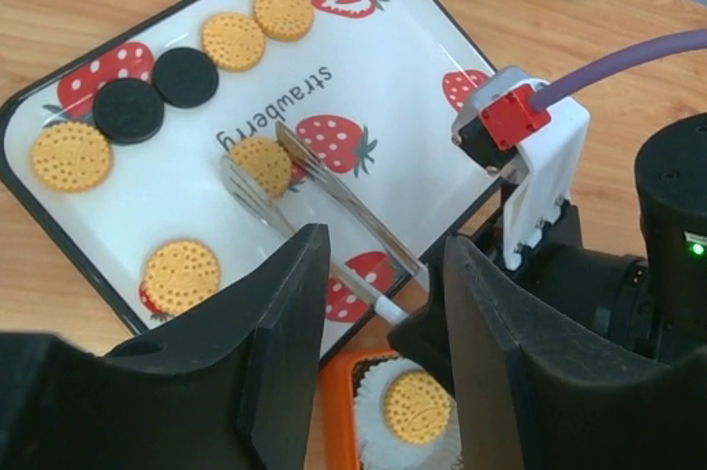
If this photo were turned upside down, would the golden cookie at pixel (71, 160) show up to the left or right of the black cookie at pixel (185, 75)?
right
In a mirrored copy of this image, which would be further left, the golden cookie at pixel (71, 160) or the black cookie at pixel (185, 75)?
the black cookie
